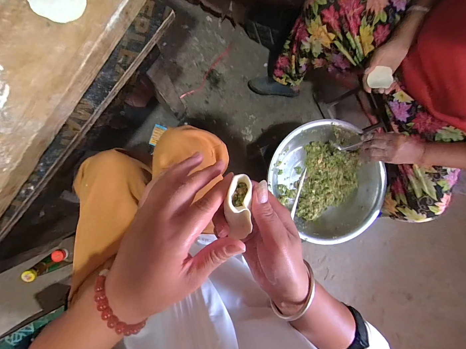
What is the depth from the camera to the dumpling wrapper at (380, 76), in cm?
54.2
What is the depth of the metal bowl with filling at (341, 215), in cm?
62.5
